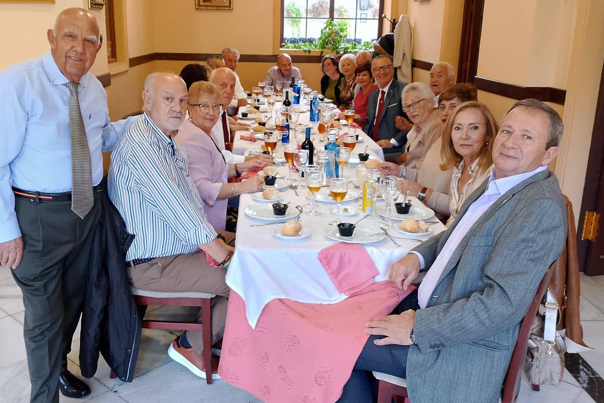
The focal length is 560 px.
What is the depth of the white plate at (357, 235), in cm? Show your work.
Edge pixels: (325, 234), (385, 236)
True size ≈ 23.6 cm
Size in pixels = √((385 − 325)² + (236 − 234)²) = 60 px
Distance from the camera = focal length × true size ÷ size in pixels = 560 × 23.6 ÷ 60 = 220.3 cm
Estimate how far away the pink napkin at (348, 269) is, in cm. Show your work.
Edge pixels: (334, 244), (361, 289)
True size ≈ 19.7 cm
Size in pixels = √((361 − 334)² + (289 − 244)²) = 52 px
Distance from the camera = focal length × true size ÷ size in pixels = 560 × 19.7 ÷ 52 = 212.2 cm
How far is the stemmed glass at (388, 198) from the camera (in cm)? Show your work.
Edge pixels: (390, 176), (388, 227)
True size ≈ 21.8 cm
Size in pixels = √((390 − 388)² + (227 − 176)²) = 51 px
Distance from the camera = focal length × true size ÷ size in pixels = 560 × 21.8 ÷ 51 = 239.4 cm
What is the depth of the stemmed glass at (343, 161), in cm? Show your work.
Edge pixels: (345, 146), (339, 176)
True size ≈ 17.4 cm
Size in pixels = √((345 − 339)² + (176 − 146)²) = 31 px
Distance from the camera = focal length × true size ÷ size in pixels = 560 × 17.4 ÷ 31 = 314.3 cm
